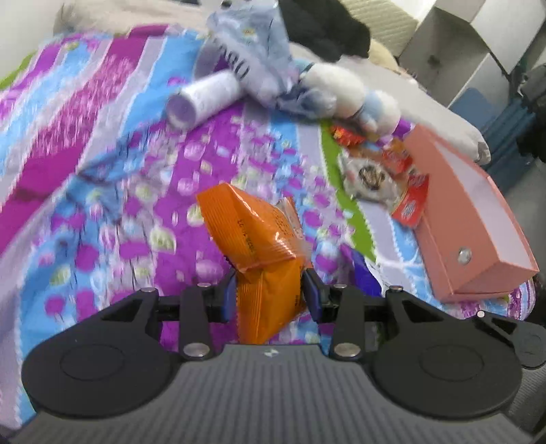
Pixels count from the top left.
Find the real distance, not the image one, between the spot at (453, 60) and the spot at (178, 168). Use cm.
around 244.6 cm

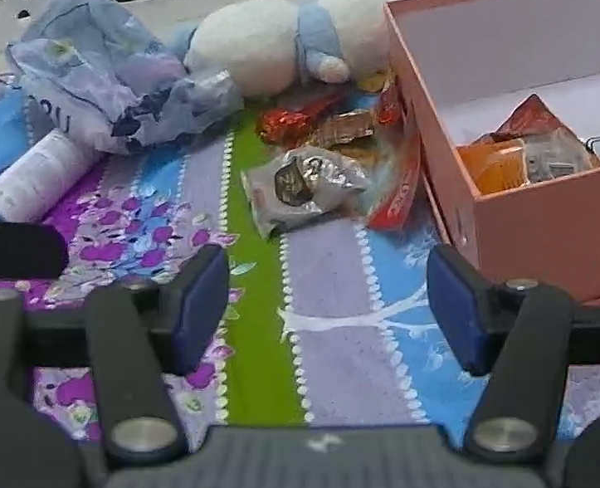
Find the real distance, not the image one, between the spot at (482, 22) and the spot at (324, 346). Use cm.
around 32.7 cm

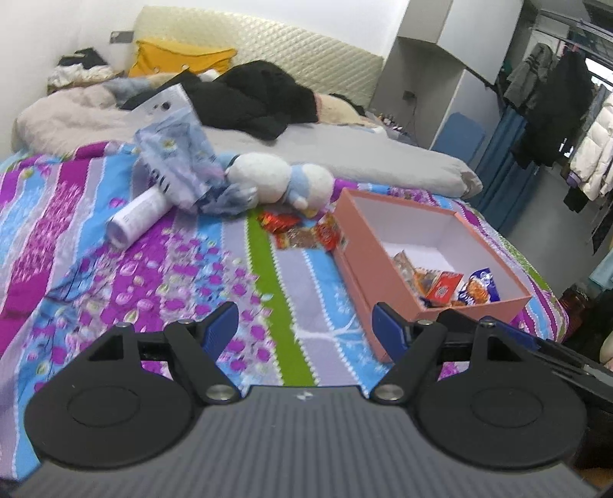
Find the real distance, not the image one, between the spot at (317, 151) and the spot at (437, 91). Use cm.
around 170.7 cm

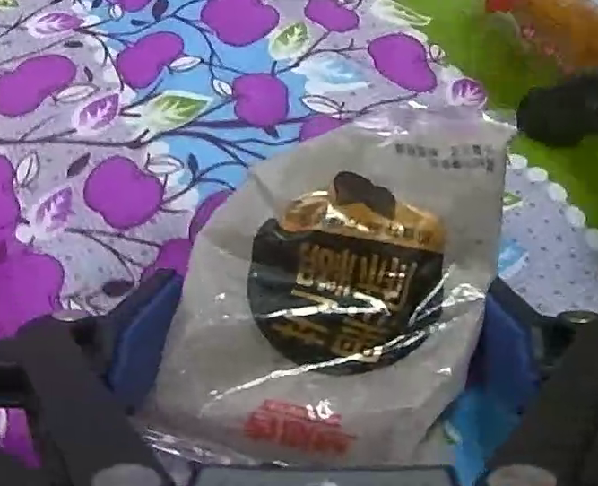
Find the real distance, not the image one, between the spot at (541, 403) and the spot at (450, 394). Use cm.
around 5.3 cm

